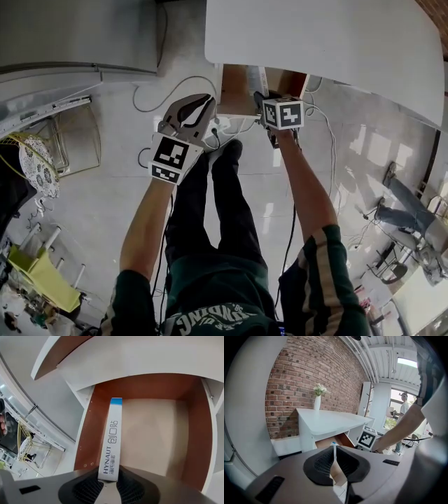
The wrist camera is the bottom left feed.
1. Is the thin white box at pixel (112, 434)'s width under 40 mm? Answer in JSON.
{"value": true}
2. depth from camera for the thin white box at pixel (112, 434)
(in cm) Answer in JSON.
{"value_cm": 10.3}
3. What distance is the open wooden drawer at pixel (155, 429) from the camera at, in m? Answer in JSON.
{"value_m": 0.193}
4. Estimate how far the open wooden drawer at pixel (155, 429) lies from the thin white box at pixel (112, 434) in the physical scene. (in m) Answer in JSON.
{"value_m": 0.153}
